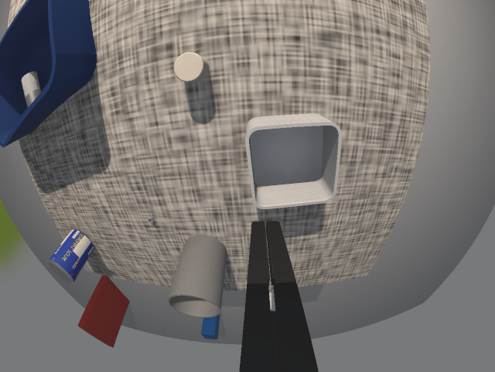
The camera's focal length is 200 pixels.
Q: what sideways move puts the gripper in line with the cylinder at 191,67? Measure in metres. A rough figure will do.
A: 0.07 to the left
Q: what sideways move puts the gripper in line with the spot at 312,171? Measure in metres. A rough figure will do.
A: 0.08 to the right
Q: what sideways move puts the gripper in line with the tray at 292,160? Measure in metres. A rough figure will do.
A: 0.05 to the right
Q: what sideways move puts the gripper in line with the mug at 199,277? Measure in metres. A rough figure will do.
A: 0.08 to the left
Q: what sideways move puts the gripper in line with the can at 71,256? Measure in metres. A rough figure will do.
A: 0.38 to the left
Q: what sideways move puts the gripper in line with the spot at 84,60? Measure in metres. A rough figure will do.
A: 0.21 to the left
